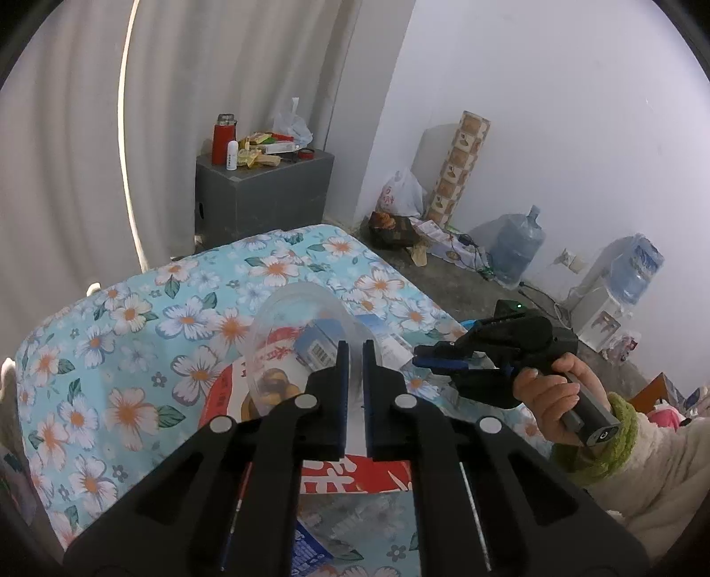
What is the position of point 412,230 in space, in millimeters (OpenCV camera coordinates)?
(279, -265, 1351)

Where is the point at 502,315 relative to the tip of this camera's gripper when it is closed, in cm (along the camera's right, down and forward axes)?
(15.0, -0.1, 12.0)

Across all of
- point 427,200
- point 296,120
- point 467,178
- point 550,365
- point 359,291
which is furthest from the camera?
point 427,200

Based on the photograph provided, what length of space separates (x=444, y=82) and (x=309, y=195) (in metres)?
1.12

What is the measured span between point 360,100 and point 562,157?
1.16 m

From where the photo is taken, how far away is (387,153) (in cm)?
132.2

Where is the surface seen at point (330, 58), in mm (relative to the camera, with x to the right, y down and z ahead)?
(-133, -1136, 1033)

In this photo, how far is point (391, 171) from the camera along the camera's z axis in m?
1.46

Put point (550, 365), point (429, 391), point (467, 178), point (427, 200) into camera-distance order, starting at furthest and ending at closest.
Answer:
point (427, 200), point (467, 178), point (429, 391), point (550, 365)

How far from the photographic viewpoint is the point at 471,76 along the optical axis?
3.818 ft

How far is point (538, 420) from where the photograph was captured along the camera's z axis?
204 mm

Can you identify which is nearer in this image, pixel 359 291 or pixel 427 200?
pixel 359 291

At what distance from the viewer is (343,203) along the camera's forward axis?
141.7 cm

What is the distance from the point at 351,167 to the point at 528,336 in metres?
1.24

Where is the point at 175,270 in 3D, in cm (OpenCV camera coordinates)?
(-25.7, -1.8, 32.5)

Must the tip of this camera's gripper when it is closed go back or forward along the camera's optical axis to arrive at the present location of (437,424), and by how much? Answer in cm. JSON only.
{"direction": "back", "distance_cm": 6.6}

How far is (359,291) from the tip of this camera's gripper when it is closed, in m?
0.27

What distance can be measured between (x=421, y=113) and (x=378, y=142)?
43.3cm

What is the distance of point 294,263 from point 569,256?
1.71 meters

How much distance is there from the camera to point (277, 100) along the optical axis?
1.03m

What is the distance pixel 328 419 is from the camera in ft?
0.23

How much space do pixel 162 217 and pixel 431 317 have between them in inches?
38.31

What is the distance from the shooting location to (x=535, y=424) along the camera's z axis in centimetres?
27.9

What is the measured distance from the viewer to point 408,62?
94.7cm

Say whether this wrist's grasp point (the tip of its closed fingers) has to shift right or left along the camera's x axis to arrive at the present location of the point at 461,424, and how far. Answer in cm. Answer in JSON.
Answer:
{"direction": "right", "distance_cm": 3.1}

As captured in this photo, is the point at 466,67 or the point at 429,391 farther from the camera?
the point at 466,67

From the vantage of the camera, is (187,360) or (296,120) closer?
(187,360)
